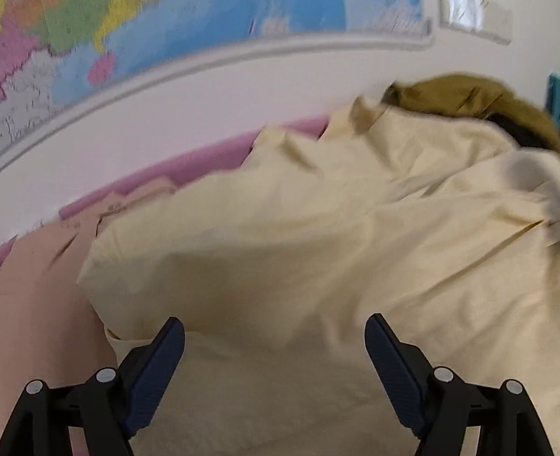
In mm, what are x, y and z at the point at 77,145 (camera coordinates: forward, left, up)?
(233, 221, 94)

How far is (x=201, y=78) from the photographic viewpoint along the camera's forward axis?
9.79 inches

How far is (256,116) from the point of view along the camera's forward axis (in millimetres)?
302

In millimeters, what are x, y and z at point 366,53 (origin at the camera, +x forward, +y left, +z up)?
(286, -110, 221)

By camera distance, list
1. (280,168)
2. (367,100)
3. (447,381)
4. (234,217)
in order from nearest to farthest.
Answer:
(447,381)
(234,217)
(280,168)
(367,100)

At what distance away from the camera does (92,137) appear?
0.778 feet

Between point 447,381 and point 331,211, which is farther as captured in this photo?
point 331,211

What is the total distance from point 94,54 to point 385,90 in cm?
35.6

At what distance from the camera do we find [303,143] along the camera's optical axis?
285 millimetres

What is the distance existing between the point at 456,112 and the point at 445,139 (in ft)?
0.189

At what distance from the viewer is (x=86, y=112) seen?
21.6 cm

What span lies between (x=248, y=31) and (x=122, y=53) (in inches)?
5.02

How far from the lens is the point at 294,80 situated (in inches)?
11.28

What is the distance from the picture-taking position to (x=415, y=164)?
278mm

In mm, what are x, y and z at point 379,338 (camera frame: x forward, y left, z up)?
(90, -36, -40)

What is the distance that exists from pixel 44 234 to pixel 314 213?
0.998ft

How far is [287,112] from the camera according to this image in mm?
312

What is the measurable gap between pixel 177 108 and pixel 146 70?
0.057 m

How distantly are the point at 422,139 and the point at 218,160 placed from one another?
23.9cm

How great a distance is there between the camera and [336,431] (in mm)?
123

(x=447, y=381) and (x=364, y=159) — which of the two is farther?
(x=364, y=159)

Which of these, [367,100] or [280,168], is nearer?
[280,168]

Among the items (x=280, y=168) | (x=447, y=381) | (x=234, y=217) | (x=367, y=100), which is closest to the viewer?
(x=447, y=381)
